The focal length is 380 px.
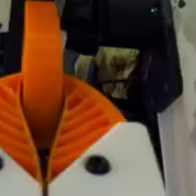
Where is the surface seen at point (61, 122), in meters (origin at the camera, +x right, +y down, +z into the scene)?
(-0.016, 0.011, 0.167)

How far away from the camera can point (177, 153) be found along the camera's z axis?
404 mm

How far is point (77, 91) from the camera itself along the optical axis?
177 millimetres

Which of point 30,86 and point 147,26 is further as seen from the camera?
point 147,26

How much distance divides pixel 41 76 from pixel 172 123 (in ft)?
0.88

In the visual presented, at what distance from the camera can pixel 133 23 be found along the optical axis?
0.42 m

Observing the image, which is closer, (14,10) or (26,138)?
(26,138)

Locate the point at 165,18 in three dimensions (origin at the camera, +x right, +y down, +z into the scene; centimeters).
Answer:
(7.3, -8.7, 42.1)

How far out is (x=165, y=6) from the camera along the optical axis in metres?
0.42

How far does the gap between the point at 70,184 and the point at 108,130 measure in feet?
0.12

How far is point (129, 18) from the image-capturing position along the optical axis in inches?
16.45

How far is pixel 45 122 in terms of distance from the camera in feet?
0.57

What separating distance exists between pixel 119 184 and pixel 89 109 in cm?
4.9

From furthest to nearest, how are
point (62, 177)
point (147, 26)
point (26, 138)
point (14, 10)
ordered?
point (147, 26) → point (14, 10) → point (26, 138) → point (62, 177)

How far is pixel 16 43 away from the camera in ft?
0.93

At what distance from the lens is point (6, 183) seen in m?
0.13

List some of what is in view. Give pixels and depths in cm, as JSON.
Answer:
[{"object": "wedge", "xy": [41, 71], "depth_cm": 16.9}]

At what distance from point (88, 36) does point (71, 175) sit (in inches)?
11.53
